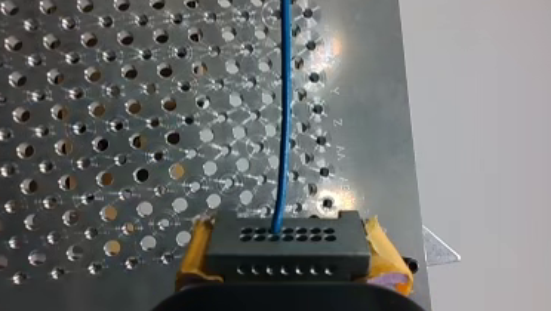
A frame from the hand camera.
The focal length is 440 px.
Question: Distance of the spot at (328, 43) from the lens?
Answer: approximately 285 millimetres

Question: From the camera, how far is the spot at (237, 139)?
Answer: approximately 271 millimetres

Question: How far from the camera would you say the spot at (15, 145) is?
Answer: approximately 250 millimetres

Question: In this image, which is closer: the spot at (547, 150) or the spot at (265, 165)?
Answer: the spot at (265, 165)

